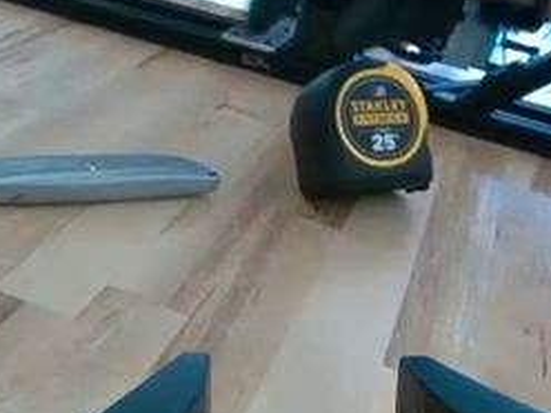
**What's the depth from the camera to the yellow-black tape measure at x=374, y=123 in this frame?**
44.0 cm

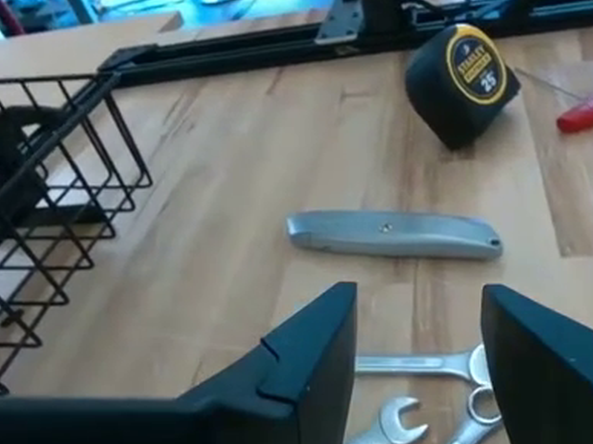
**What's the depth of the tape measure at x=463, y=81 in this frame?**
35.9 cm

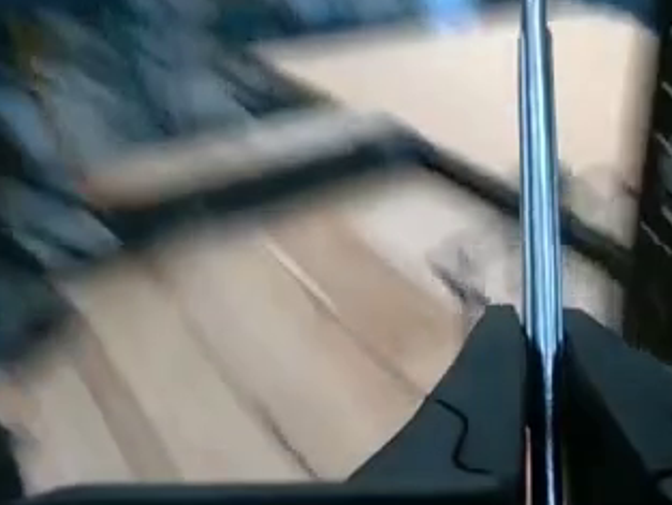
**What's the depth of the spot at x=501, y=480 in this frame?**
5.7 cm

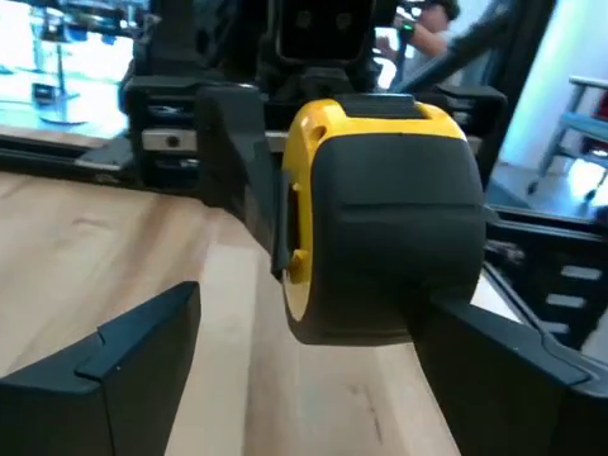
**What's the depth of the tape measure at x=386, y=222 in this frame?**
10.0 cm

